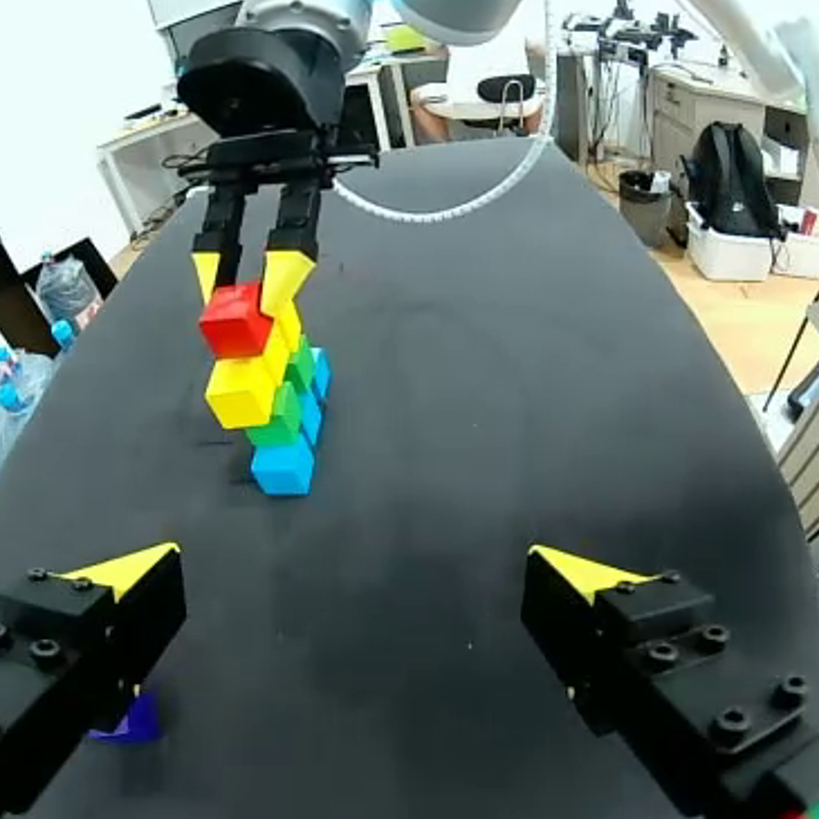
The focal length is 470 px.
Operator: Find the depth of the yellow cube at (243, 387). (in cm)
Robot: The camera sees the yellow cube at (243, 387) at a depth of 26.3 cm.
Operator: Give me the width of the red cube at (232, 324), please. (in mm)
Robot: Measured across, the red cube at (232, 324) comes to 40 mm.
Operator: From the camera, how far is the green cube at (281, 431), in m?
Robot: Looking through the camera, the green cube at (281, 431) is about 0.292 m away.
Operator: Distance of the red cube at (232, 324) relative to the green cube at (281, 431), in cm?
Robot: The segment joining the green cube at (281, 431) and the red cube at (232, 324) has a length of 7.7 cm.
